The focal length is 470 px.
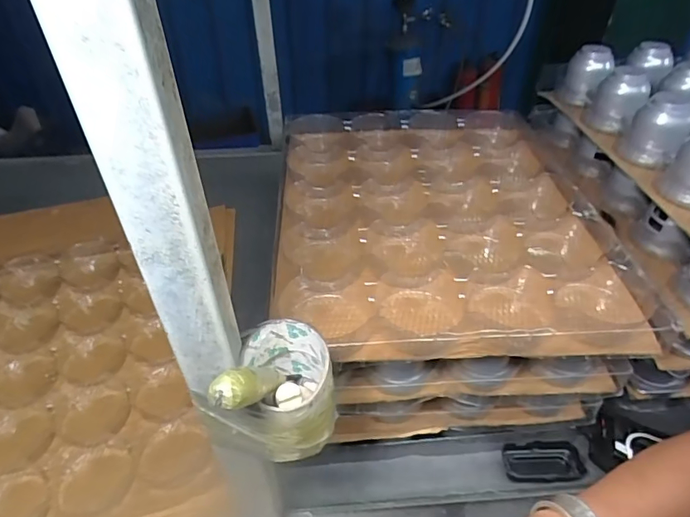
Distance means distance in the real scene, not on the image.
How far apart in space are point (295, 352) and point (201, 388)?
101mm

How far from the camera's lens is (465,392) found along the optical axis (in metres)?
0.586

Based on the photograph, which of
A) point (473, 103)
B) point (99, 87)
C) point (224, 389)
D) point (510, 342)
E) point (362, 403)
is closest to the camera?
point (99, 87)

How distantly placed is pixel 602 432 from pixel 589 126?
0.474m

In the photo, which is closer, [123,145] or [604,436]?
[123,145]

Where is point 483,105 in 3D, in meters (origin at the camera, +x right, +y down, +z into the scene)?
(0.745, -0.821, 2.528)

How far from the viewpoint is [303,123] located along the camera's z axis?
928 millimetres

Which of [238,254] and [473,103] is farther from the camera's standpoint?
[473,103]

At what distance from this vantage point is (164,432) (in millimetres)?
714

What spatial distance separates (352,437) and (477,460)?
207 mm

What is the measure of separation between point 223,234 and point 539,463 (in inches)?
33.33

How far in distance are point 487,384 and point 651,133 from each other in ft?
1.380

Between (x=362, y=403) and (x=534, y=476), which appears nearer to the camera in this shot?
(x=362, y=403)

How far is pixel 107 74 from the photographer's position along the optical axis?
0.212m

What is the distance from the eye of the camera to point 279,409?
35.2cm

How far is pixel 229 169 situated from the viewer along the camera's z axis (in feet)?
4.548

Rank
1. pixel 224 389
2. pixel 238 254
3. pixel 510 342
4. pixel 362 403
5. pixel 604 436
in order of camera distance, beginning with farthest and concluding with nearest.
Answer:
pixel 238 254 > pixel 604 436 > pixel 362 403 > pixel 510 342 > pixel 224 389

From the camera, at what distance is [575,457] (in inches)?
27.14

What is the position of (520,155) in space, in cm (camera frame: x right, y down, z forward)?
(31.5, -18.5, 84.6)

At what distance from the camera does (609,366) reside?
567 millimetres

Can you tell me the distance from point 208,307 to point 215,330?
2.3 centimetres

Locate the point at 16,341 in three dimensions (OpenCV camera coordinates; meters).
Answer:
(-0.587, 0.149, 0.841)

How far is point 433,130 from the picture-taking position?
0.942 metres
